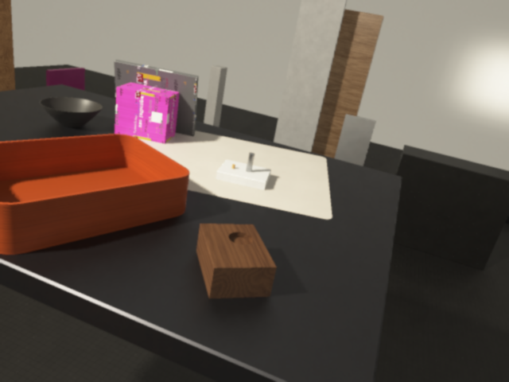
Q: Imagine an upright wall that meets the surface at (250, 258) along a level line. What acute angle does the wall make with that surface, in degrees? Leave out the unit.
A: 90
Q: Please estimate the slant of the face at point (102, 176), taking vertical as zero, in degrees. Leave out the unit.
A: 90
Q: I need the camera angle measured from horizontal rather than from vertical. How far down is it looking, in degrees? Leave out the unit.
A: 23
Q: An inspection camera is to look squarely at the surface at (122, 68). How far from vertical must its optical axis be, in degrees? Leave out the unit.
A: 78
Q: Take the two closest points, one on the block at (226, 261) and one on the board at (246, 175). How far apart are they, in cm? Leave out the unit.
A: 19.0
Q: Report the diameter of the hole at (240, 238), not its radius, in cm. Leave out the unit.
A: 2.6
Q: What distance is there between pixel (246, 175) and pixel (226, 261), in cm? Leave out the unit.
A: 28.8
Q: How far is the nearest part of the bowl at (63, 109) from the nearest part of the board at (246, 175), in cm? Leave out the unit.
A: 26.2
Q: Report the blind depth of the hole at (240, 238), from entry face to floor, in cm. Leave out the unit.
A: 0.6
